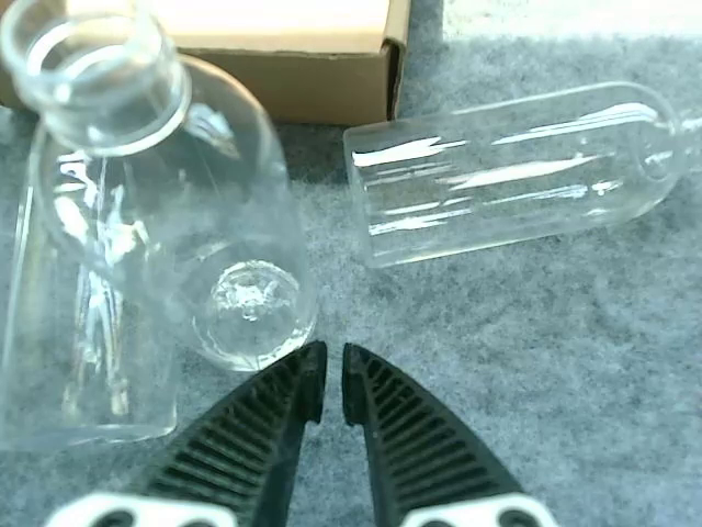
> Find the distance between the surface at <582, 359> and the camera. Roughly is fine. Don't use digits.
fifteen centimetres
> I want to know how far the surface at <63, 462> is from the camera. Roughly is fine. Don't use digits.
fifteen centimetres
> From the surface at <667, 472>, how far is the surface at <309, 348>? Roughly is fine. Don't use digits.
eleven centimetres
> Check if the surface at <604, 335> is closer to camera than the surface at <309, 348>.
nope
